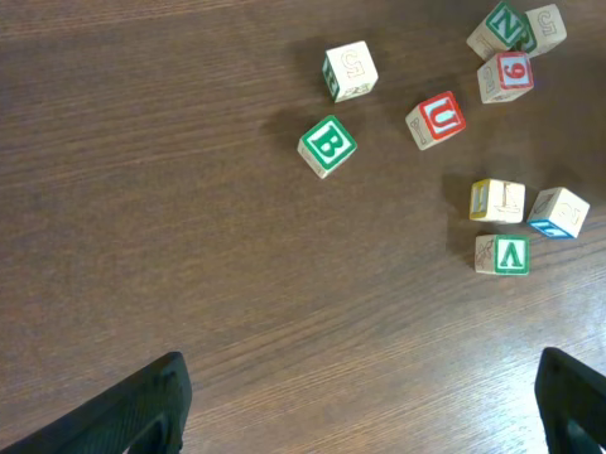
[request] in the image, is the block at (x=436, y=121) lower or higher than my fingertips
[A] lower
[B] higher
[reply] B
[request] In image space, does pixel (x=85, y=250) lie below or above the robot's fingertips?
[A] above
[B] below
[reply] A
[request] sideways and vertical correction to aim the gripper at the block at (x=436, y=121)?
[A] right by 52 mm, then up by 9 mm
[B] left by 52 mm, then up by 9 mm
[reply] A
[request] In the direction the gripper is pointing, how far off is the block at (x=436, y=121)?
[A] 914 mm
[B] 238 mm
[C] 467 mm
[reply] B
